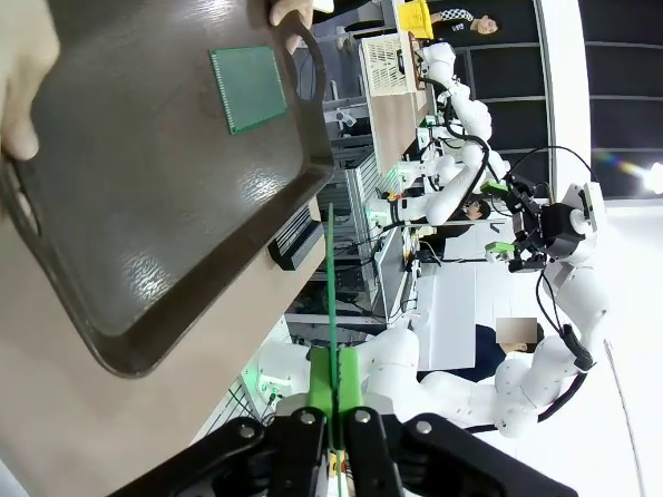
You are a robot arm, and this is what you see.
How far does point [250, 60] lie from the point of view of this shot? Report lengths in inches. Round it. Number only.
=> 16
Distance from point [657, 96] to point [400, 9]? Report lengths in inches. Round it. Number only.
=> 170
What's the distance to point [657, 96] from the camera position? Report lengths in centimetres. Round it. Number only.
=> 396
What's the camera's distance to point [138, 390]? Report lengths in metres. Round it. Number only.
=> 0.47
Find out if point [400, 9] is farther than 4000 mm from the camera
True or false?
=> False.
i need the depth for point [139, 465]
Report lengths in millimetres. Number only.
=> 454
